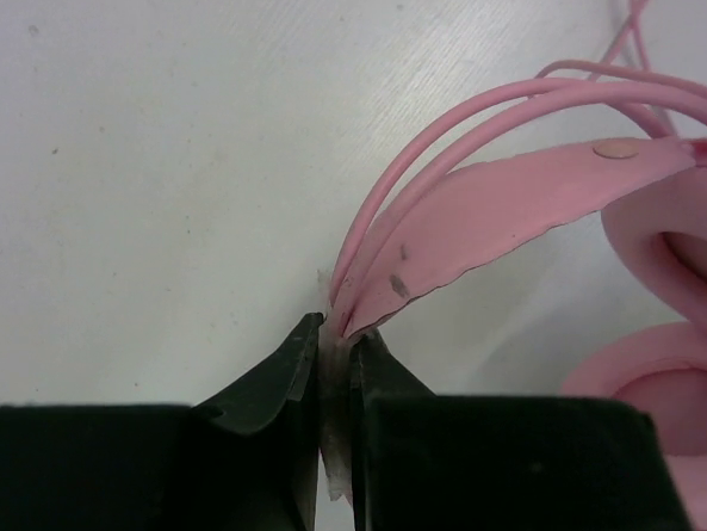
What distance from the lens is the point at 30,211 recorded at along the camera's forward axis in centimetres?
35.8

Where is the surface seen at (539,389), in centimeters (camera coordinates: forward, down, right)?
(36.5, 9.9, 14.9)

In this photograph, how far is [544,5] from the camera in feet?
1.059

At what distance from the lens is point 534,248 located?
34.8cm

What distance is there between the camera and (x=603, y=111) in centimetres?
33.1

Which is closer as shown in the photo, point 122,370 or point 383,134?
point 383,134

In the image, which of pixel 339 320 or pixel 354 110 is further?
pixel 354 110

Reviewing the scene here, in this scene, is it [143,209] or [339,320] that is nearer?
[339,320]

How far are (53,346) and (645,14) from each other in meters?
0.516

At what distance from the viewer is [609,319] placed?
1.160 ft

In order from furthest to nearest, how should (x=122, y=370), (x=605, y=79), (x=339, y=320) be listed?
(x=122, y=370) > (x=605, y=79) > (x=339, y=320)

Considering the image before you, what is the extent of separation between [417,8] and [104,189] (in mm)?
269

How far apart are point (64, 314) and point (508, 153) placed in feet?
1.212

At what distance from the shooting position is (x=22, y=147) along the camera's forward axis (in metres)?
0.351

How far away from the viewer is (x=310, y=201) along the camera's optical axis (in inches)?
13.79

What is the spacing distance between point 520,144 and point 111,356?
1.186ft

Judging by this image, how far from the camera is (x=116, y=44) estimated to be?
0.338 metres

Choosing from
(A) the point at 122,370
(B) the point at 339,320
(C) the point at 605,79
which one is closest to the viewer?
(B) the point at 339,320

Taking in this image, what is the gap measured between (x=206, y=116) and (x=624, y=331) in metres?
0.359

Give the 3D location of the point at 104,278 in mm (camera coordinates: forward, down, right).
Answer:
(365, 10, -199)

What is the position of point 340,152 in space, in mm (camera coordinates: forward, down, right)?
(344, -84, -10)

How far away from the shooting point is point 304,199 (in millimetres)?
350

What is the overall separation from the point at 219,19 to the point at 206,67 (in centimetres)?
3.4
